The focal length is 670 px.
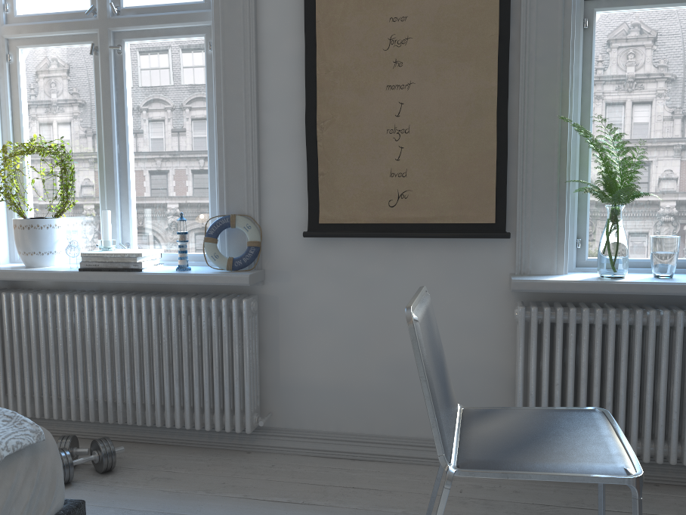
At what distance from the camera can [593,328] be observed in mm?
2388

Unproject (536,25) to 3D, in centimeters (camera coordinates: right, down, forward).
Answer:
(69, -82, 241)

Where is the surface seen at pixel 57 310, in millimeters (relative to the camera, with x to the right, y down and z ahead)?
(-1190, 221, 2777)

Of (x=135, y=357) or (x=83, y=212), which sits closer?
(x=135, y=357)

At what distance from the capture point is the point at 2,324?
2.88m

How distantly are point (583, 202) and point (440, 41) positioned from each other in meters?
0.80

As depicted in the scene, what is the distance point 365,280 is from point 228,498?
3.13 feet

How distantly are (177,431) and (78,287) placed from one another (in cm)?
76

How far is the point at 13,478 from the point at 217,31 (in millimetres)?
1873

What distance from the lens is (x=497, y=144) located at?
2460 millimetres

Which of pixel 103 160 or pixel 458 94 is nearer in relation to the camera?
pixel 458 94

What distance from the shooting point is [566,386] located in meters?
2.42

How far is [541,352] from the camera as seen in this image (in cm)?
246

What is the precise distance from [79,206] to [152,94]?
0.61m

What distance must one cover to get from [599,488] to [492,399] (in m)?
0.73

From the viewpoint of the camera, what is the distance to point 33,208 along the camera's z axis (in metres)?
2.93

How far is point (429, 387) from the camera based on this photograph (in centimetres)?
151

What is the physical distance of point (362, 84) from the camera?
2536 millimetres

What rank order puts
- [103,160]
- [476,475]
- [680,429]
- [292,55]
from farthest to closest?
[103,160]
[292,55]
[680,429]
[476,475]

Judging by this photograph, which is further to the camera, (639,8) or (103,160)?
(103,160)

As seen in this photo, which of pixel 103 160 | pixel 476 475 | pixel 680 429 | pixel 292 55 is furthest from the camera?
pixel 103 160

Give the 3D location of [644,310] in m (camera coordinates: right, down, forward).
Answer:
(1.05, 0.19, 2.35)

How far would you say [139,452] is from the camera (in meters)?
2.74
